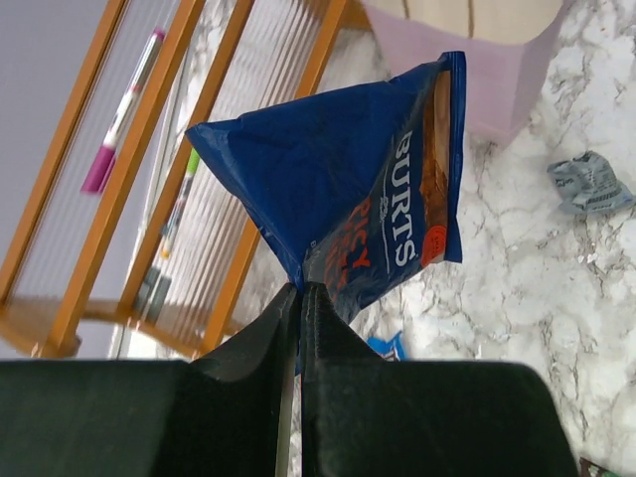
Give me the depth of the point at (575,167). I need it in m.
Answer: 0.408 m
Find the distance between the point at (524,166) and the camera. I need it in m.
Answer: 0.464 m
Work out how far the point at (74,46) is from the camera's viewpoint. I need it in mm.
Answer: 550 mm
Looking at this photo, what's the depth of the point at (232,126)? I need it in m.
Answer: 0.118 m
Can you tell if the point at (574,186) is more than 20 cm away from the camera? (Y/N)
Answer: Y
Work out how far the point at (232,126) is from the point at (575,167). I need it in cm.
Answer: 41.7 cm
